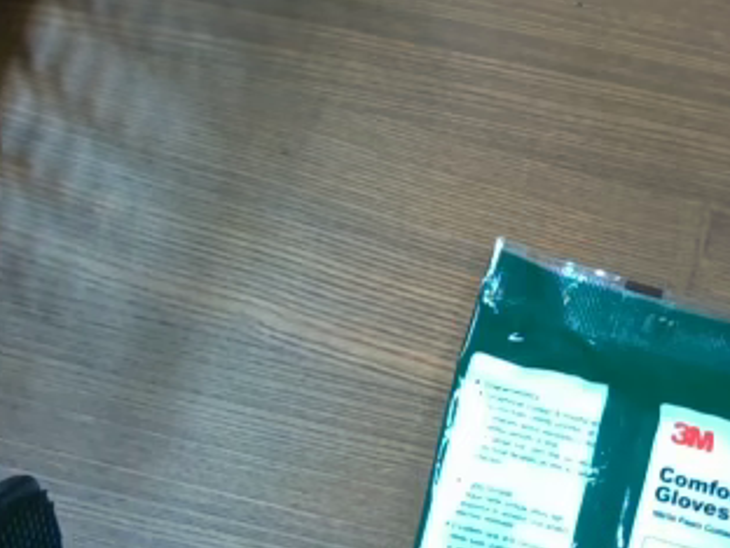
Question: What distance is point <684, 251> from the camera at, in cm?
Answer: 29.0 cm.

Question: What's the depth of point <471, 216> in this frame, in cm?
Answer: About 30.0 cm.

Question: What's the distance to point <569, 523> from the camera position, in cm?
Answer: 26.1 cm from the camera.

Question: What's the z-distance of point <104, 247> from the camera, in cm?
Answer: Point <104, 247> sits about 30.9 cm away.

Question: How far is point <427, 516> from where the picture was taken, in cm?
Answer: Roughly 26.7 cm from the viewpoint.

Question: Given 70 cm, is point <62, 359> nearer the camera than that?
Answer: Yes.

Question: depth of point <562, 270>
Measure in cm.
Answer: The camera is 29.1 cm from point <562, 270>.

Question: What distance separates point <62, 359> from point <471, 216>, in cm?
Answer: I get 16.5 cm.

